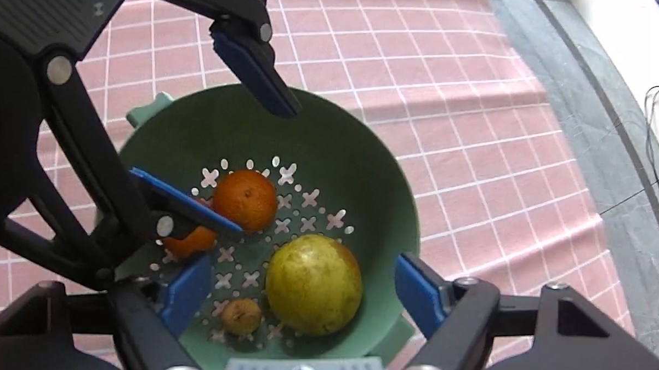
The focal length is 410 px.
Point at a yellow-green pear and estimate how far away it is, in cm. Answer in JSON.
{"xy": [313, 284], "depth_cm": 24.6}
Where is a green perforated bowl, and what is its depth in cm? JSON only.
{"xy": [365, 166], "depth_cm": 29.2}
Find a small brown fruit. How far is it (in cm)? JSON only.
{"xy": [242, 317], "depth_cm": 26.4}
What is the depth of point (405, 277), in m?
0.127
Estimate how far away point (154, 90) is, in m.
0.360
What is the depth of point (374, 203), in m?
0.293
